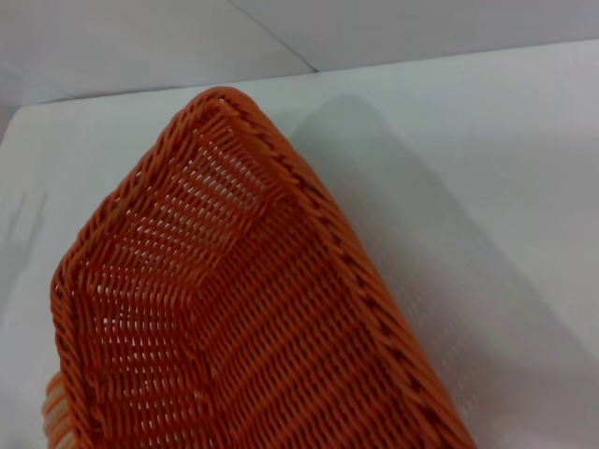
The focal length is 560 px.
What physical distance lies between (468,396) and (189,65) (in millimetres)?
342

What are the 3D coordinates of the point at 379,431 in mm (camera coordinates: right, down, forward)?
(38, 108, 298)

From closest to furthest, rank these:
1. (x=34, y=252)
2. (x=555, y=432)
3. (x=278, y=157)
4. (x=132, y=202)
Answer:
(x=555, y=432), (x=278, y=157), (x=132, y=202), (x=34, y=252)

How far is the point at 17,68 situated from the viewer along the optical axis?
1.989 feet

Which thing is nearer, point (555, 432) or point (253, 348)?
point (555, 432)

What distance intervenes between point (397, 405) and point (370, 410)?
1.5cm

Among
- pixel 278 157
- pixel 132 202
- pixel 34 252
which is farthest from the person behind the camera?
pixel 34 252

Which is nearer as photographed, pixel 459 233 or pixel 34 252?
pixel 459 233

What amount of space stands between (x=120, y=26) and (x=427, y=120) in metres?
0.247

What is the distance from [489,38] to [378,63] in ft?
0.267

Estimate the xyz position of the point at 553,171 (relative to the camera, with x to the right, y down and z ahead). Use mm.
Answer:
(124, -27, 287)

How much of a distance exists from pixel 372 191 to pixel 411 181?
0.090 ft

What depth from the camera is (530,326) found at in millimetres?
271

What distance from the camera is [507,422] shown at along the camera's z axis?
0.865 ft

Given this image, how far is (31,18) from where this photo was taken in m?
0.460

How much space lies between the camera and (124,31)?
0.439 m

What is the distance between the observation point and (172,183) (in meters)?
0.372

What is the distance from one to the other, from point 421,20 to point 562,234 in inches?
5.51

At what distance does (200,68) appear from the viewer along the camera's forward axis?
476 millimetres

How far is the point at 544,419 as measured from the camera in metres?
0.255

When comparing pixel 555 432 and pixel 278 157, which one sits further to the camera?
pixel 278 157

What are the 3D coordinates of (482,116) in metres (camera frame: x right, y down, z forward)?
(0.100, -0.062, 0.322)

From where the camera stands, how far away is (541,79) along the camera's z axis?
0.306m
